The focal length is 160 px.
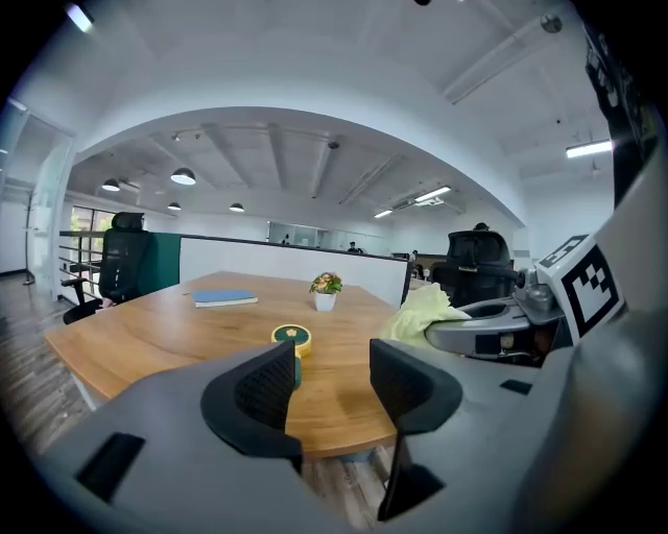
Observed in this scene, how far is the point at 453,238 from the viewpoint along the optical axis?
772 mm

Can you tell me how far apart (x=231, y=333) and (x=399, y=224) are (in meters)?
6.37

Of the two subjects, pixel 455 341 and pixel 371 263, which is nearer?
pixel 455 341

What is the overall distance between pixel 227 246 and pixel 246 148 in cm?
390.9

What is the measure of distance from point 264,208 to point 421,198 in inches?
203.58

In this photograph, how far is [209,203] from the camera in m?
4.69

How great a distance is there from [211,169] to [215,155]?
90.8 cm

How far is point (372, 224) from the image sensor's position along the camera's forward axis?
584.3 cm

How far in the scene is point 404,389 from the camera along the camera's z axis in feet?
0.20

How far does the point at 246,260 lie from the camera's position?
3.364 feet

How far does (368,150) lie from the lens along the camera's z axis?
10.075 feet

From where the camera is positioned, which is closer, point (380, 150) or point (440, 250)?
point (380, 150)

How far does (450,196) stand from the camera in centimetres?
389.7

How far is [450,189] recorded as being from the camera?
3539 mm

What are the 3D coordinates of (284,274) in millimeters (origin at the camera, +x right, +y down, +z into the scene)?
(-347, 63, 1090)

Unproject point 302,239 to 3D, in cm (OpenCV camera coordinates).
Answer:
(-112.6, -95.9, 558.1)

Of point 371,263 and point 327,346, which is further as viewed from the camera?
point 371,263
